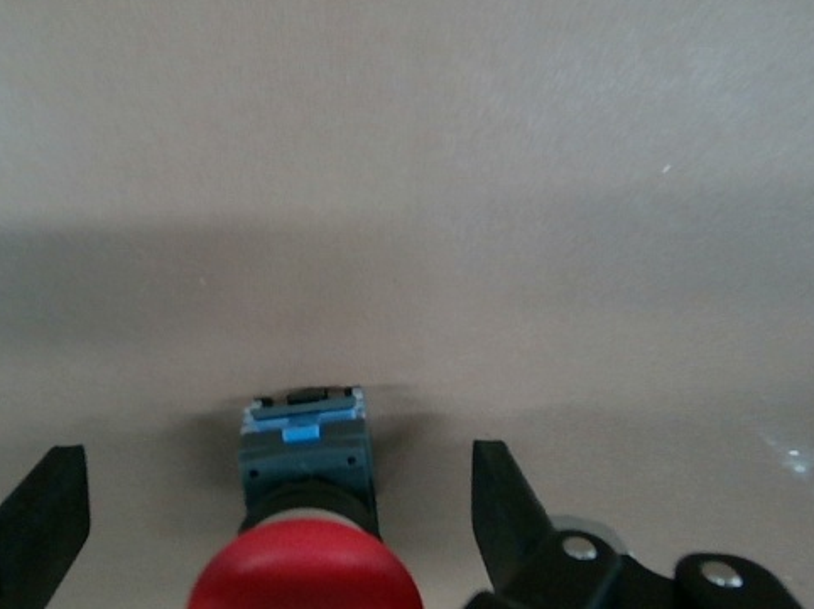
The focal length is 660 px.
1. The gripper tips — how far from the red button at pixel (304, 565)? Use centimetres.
Close to 5.8 centimetres.
